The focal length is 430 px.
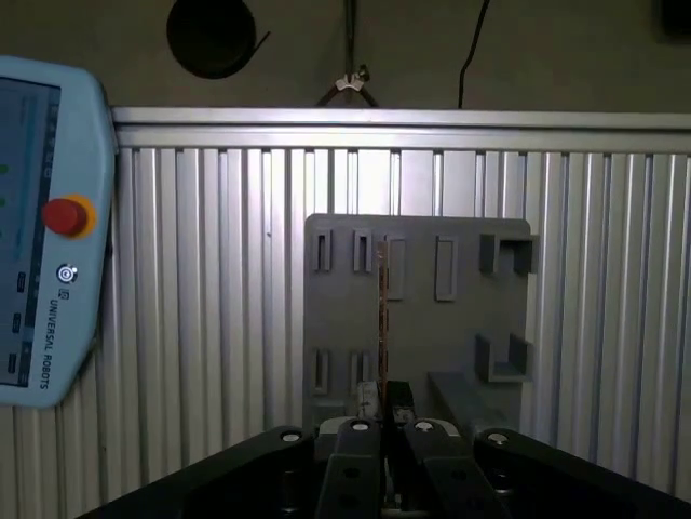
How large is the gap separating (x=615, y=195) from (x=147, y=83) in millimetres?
1208

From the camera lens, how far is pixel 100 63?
118.0cm

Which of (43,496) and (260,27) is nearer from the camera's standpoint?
(43,496)

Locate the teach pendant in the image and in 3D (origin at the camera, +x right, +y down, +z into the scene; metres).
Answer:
[42,227], at (-0.258, -0.031, 0.359)

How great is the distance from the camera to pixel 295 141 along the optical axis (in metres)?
0.387

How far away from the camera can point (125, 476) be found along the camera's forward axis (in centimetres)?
40.6

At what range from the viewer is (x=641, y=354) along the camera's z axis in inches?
15.97

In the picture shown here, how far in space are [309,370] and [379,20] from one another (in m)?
1.102

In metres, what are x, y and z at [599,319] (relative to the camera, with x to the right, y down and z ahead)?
(0.243, 0.053, 0.406)

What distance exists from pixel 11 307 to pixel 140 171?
0.529 feet

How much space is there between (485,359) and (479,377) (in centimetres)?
3.4

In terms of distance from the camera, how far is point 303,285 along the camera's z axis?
39.0 cm

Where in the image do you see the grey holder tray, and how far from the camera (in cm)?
(432, 323), 39.3 cm

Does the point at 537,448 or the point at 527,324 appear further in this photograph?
the point at 527,324

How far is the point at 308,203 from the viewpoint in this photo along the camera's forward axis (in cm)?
39.2

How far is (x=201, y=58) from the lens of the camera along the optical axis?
1147 millimetres

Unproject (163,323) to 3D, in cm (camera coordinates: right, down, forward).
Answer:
(-17.1, 5.6, 39.8)

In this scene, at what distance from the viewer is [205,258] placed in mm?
393

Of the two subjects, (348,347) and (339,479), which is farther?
(348,347)
